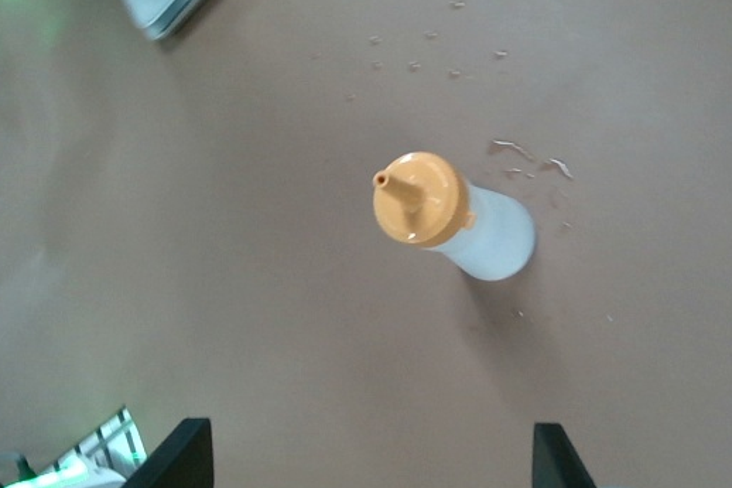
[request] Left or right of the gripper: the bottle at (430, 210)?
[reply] Should be right.
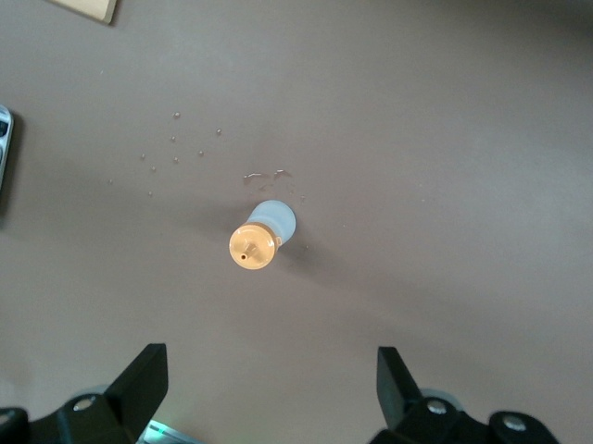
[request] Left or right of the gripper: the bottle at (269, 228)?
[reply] Should be left.
